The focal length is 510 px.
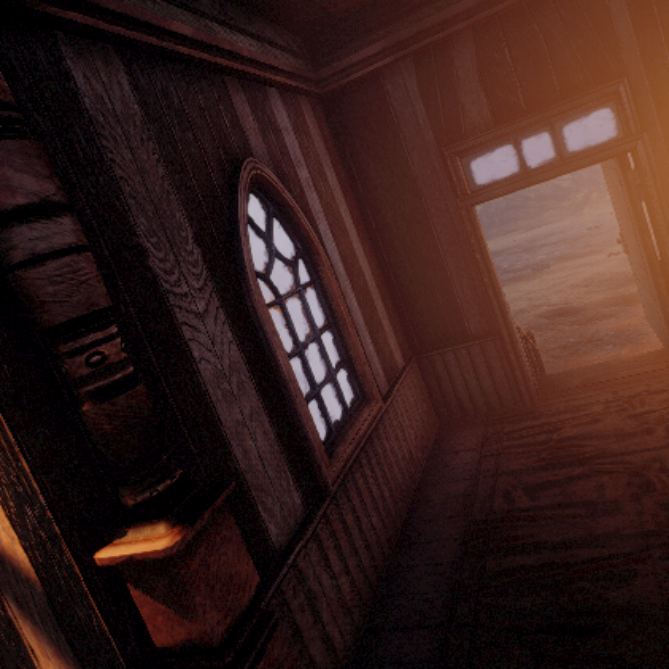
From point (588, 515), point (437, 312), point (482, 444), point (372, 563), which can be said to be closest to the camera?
point (588, 515)

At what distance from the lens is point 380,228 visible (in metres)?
5.29

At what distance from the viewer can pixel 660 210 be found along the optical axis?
4.17m

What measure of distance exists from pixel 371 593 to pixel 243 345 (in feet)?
6.30

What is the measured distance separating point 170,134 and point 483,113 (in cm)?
298

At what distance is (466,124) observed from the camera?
4.63 m

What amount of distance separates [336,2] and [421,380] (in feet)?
12.6

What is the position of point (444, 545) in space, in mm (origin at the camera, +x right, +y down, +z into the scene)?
(825, 1535, 3845)

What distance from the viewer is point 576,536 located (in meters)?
3.30

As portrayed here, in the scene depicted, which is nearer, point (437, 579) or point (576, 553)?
point (576, 553)

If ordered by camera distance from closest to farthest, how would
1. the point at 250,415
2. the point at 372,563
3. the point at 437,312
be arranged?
the point at 250,415, the point at 372,563, the point at 437,312

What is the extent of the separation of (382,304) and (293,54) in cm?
255

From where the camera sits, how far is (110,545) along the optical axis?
194cm

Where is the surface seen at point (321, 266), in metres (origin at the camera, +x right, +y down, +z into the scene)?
(-0.09, -0.56, 4.10)

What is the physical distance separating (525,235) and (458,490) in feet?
71.4

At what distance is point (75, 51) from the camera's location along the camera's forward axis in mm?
2504

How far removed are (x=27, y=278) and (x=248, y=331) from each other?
5.05 feet

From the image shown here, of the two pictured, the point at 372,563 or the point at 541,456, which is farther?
the point at 541,456

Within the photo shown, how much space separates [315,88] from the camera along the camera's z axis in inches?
191

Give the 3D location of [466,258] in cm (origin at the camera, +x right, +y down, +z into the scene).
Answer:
(136, -79, 505)

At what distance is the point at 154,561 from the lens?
1883 mm

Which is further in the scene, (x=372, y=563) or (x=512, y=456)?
(x=512, y=456)

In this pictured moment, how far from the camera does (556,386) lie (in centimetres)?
532
